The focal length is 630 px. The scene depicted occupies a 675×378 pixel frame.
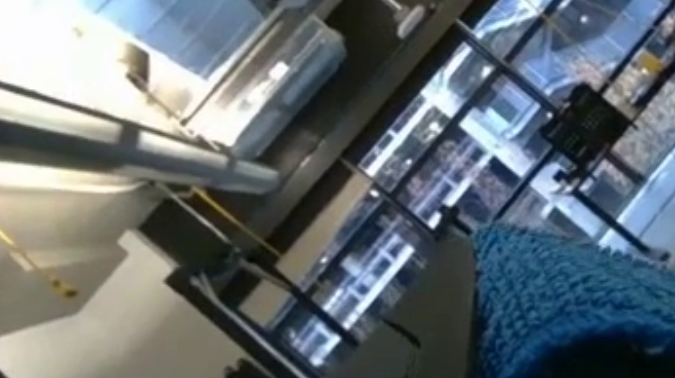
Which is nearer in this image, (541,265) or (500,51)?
(541,265)

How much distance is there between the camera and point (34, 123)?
188.1cm

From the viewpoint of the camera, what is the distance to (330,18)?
479.2 centimetres

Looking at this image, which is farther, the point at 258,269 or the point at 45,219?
the point at 258,269

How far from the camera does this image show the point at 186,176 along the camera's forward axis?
3236 mm

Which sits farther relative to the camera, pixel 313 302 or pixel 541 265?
pixel 313 302

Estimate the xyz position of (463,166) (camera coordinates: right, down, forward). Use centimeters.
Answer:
(92.0, -16.3, 452.4)

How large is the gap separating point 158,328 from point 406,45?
2.616 m

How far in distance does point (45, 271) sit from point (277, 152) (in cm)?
166.8

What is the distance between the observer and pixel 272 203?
480.4 cm

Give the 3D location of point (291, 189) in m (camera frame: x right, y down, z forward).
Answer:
(-0.313, 0.003, 4.777)

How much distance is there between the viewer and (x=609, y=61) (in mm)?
4336

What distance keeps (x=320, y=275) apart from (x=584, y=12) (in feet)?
8.892

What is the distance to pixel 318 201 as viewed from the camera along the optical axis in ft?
15.540

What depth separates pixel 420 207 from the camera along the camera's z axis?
4574 millimetres

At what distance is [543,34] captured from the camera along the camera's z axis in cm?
443.9

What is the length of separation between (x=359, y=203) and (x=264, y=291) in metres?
0.941

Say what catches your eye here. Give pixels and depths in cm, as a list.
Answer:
- blue towel [670,345]: 6.6 cm
